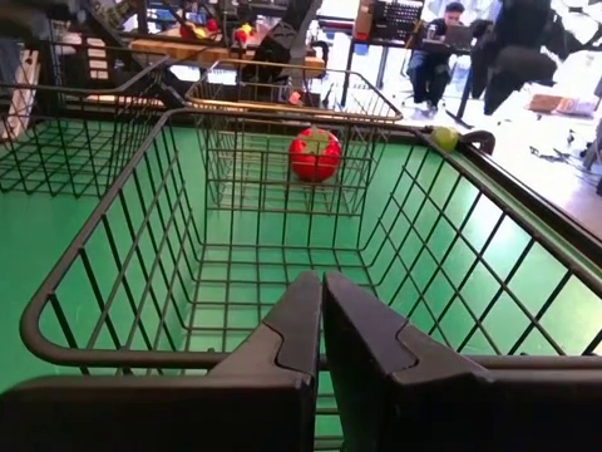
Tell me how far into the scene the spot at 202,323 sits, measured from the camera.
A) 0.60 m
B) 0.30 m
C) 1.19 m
B
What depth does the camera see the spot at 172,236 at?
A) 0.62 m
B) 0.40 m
B
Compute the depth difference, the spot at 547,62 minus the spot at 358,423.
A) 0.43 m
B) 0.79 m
A
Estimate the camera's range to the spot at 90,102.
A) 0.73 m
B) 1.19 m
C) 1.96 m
A
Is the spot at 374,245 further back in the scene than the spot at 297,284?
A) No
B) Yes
B
